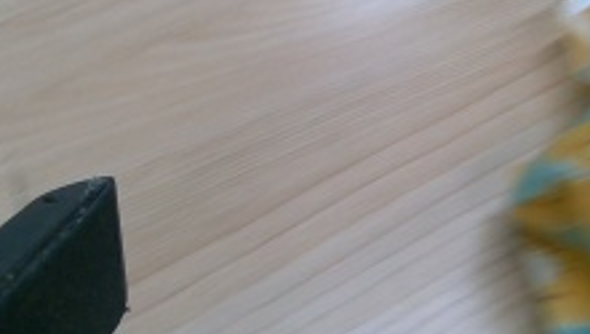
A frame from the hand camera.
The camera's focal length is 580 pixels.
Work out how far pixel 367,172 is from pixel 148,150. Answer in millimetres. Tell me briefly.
Pixel 367,172 and pixel 148,150 sit about 88 mm from each other.
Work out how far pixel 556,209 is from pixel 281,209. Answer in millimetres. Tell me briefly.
Pixel 556,209 and pixel 281,209 sit about 94 mm from each other.
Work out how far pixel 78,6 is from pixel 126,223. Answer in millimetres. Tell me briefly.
Pixel 78,6 and pixel 126,223 sit about 131 mm from each other.
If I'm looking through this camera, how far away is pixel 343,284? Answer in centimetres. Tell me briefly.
In camera coordinates, pixel 343,284 has a depth of 19.6 cm.
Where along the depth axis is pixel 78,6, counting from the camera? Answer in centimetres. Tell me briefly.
From the lens, pixel 78,6 is about 28.8 cm away.
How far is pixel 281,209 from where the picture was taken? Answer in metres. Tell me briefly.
Relative to the camera, pixel 281,209 sits at a depth of 0.214 m.
